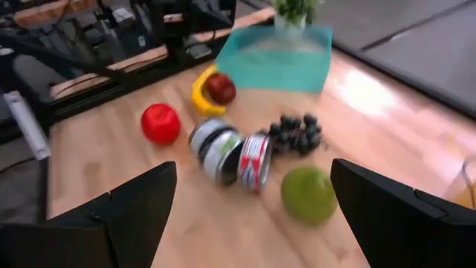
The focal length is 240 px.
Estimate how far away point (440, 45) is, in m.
2.010
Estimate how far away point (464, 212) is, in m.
0.061
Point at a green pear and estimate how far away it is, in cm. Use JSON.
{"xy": [309, 195], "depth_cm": 30.8}
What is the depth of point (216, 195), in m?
0.402
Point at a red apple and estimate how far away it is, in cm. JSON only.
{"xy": [161, 122], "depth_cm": 44.5}
